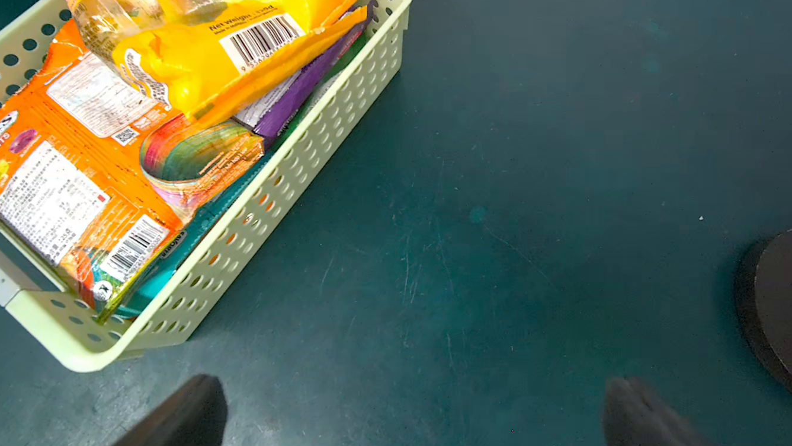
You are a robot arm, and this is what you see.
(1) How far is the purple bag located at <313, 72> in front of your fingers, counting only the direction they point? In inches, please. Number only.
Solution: 8.8
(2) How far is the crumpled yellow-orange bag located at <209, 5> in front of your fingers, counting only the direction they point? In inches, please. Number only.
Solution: 8.1
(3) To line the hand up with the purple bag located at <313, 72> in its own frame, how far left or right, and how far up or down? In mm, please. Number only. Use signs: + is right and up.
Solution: [-70, 21]
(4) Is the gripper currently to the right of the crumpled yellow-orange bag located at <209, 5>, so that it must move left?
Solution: yes
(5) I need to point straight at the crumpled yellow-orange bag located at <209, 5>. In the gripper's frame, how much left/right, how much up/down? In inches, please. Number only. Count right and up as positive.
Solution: [-5.0, 2.5]
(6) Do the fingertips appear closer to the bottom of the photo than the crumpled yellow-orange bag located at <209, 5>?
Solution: yes
